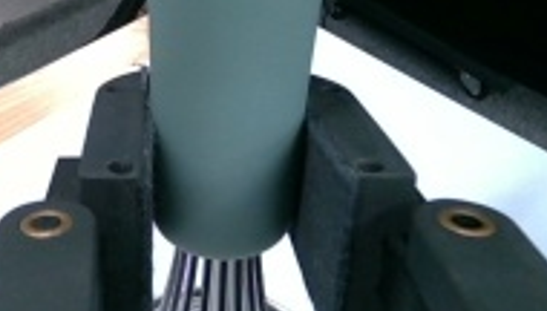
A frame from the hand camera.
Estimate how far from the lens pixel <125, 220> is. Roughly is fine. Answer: Looks like 7 cm.
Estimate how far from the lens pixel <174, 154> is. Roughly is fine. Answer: Looks like 9 cm.
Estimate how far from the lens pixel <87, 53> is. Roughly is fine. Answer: Looks like 56 cm.
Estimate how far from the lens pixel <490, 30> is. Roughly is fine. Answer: Looks like 119 cm.
